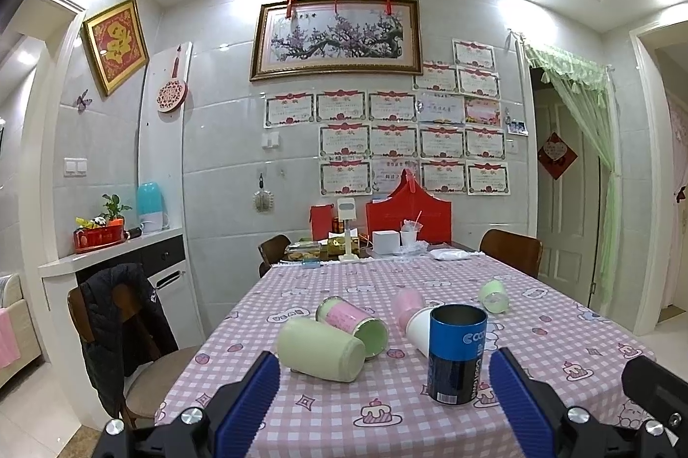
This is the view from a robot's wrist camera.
The blue can has a width of 0.06 m.
Measured point to point, the gold-framed plum-blossom painting at pixel x=336, y=38 and the turquoise-topped appliance at pixel x=149, y=205 are 1.41 m apart.
Of the white cup and the green sheer curtain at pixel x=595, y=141, the one farther from the camera is the green sheer curtain.
